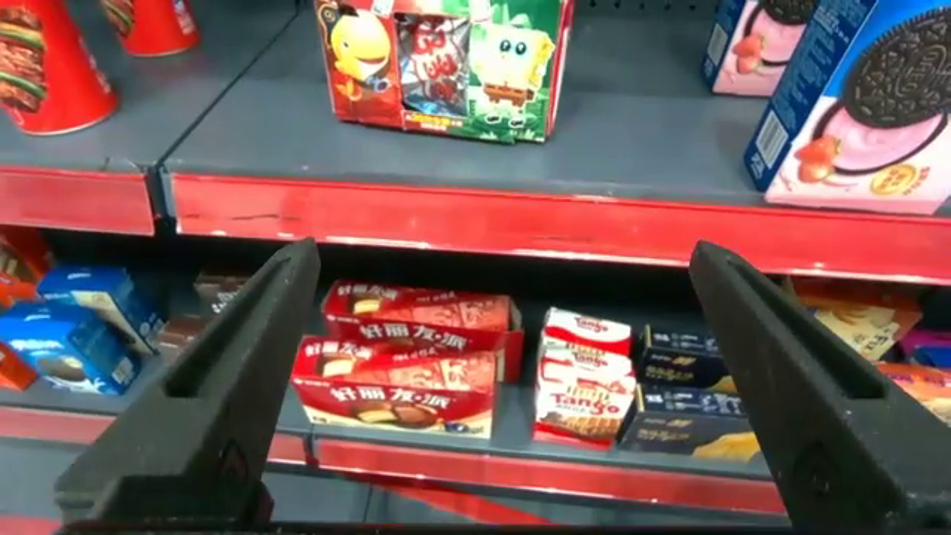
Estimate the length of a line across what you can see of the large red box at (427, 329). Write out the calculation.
Physical span ≈ 25.7 cm
Opposite edges: (326, 319), (522, 340)
Span in the image = √((522 − 326)² + (340 − 319)²) = 197 px
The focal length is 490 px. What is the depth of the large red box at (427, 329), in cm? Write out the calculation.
Distance from the camera = focal length × physical span / span in the image = 490 × 25.7 / 197 = 63.9 cm
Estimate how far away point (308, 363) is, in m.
0.596
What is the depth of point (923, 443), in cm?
6.9
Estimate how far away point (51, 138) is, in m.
0.351
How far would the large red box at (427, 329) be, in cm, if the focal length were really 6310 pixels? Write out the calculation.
Distance from the camera = focal length × physical span / span in the image = 6310 × 25.7 / 197 = 823.2 cm
